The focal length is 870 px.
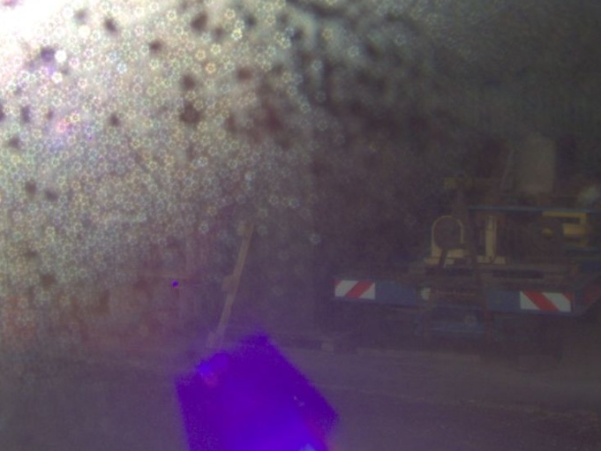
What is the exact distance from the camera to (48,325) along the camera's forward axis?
8.77 metres

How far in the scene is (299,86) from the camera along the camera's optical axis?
818cm

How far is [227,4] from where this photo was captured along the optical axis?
1572 cm

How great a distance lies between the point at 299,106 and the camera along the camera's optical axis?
8185 millimetres

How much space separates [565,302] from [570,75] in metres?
13.9

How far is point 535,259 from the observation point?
314 inches

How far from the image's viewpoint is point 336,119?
30.0ft

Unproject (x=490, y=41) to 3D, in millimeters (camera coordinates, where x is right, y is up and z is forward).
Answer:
(3548, 3438, 17791)

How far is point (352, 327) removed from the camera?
8740 mm

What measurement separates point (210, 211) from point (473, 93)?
41.6 ft

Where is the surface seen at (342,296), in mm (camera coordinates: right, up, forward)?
(341, -594, 7888)

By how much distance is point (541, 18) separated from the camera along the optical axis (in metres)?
16.6

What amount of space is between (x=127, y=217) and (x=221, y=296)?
138 cm

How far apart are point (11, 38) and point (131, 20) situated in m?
3.19

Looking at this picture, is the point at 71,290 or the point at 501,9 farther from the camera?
the point at 501,9

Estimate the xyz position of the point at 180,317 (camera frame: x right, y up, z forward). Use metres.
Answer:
(-1.20, -0.88, 8.62)

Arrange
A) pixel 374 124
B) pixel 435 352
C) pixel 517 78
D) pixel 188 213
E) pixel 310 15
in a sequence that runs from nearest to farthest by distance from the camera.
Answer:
1. pixel 435 352
2. pixel 188 213
3. pixel 374 124
4. pixel 310 15
5. pixel 517 78

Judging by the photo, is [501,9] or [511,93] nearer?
[501,9]

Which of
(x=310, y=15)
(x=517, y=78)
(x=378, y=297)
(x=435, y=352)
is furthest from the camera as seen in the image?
(x=517, y=78)

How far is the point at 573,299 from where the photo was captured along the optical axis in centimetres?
721

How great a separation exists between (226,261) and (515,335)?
296 cm

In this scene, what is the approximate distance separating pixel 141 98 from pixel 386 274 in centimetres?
1638
